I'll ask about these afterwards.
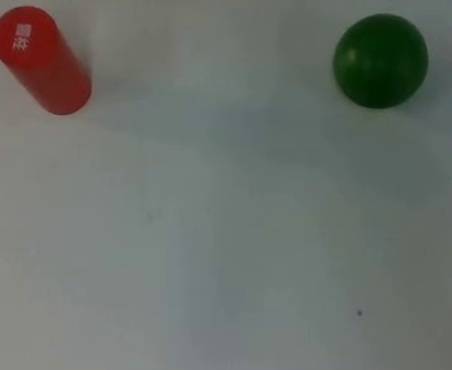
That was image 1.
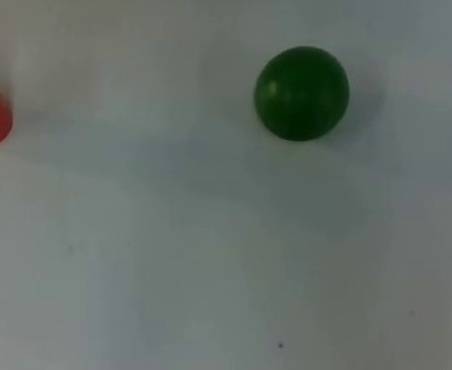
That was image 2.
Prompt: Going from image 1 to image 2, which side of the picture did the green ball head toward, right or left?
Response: Left

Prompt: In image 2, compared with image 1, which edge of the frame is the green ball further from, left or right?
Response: Right

